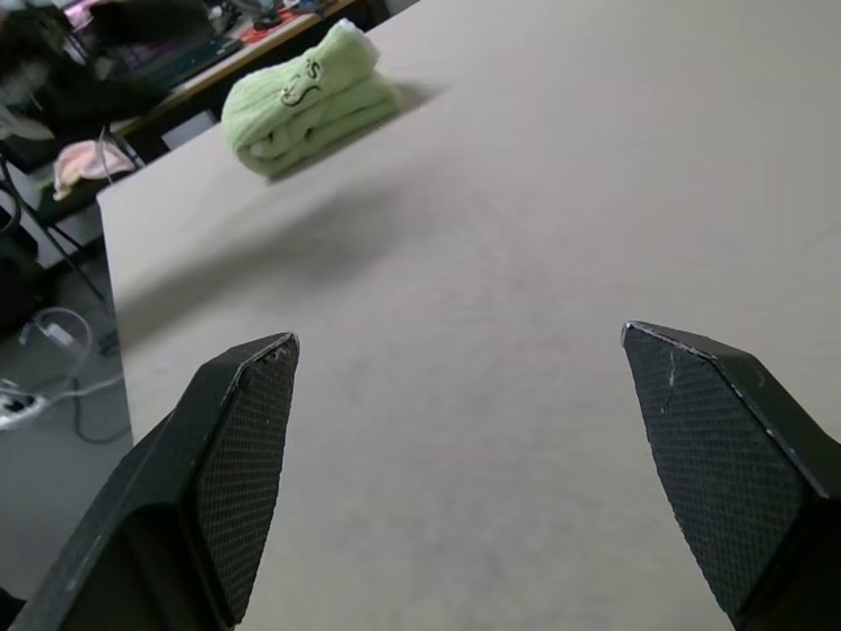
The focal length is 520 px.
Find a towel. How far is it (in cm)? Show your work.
Pixel: (284, 112)
Edges: (227, 140), (375, 62)
Apparent size = √((375 - 227)² + (140 - 62)²) = 167 px
True size ≈ 14.0 cm
Depth = focal length × true size / apparent size = 520 × 14.0 / 167 = 43.6 cm
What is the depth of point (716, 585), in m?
0.07
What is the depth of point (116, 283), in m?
0.42
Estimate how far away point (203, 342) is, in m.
0.31
